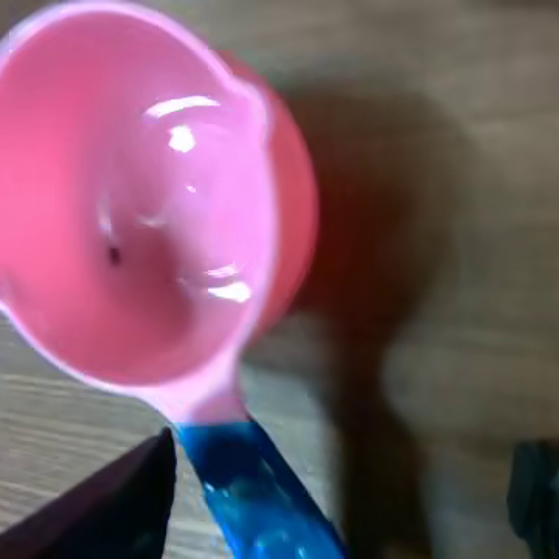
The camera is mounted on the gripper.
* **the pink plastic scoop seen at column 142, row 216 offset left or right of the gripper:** left 5.3 cm
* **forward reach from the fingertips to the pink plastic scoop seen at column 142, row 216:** 4.9 cm
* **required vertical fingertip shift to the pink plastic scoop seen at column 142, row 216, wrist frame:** up 3.3 cm
